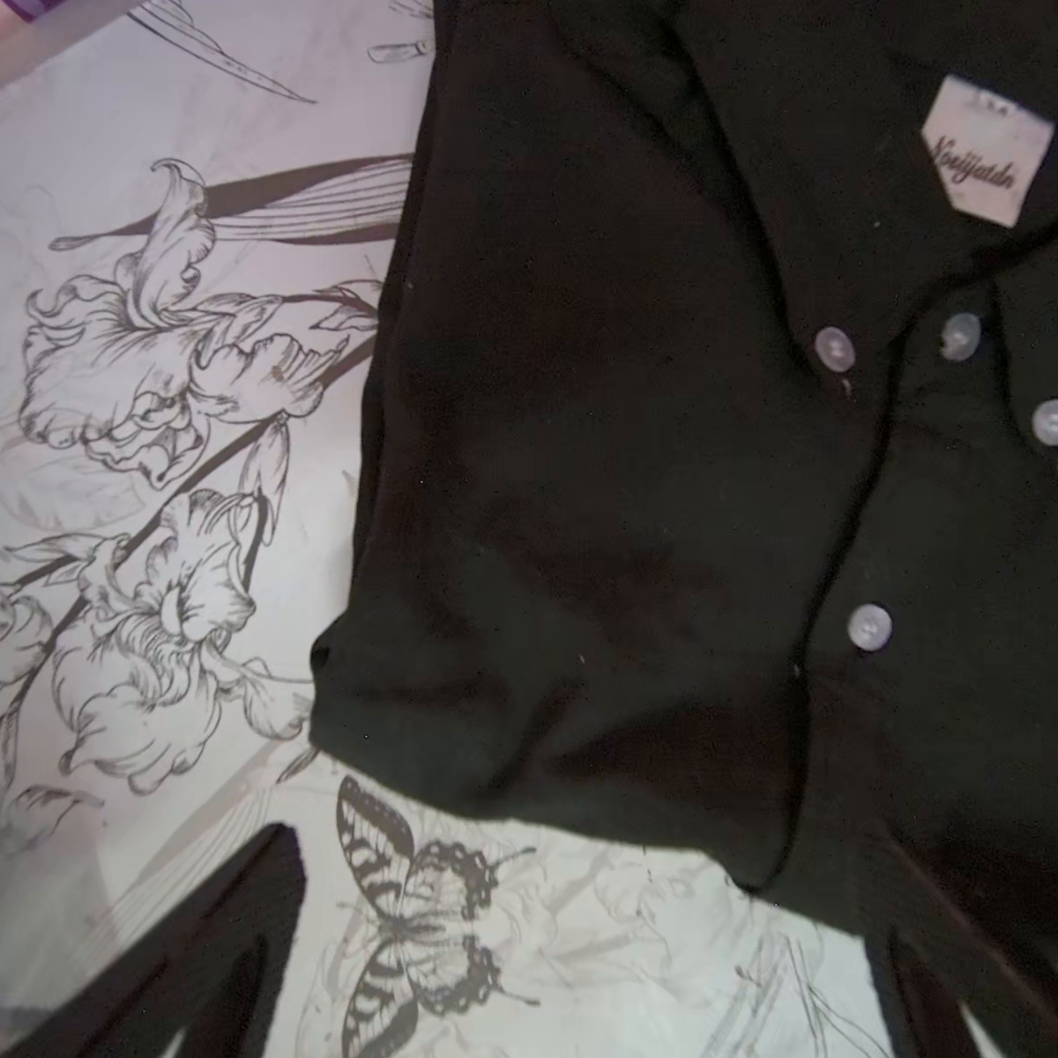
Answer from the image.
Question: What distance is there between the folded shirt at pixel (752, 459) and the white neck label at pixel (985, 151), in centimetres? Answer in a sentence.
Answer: The distance of the folded shirt at pixel (752, 459) from the white neck label at pixel (985, 151) is about 10.1 cm.

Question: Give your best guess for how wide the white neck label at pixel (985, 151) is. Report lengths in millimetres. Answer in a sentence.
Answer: The width of the white neck label at pixel (985, 151) is 33 mm.

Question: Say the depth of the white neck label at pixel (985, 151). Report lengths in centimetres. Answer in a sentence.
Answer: The distance from the camera to the white neck label at pixel (985, 151) is 16.3 cm.

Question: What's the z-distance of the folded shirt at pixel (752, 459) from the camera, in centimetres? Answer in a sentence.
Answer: The estimated depth of the folded shirt at pixel (752, 459) from the camera is 16.3 cm.

